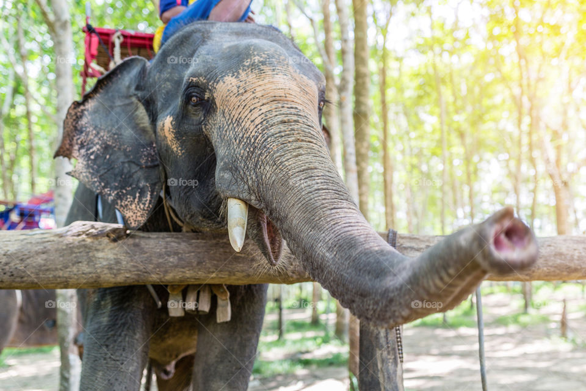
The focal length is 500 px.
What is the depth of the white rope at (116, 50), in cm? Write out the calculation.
Opposite edges: (117, 30), (113, 67)
Actual size ≈ 33.3 cm
Size in the image = √((117 - 113)² + (67 - 30)²) = 37 px
Depth = focal length × actual size / size in the image = 500 × 33.3 / 37 = 450.0 cm
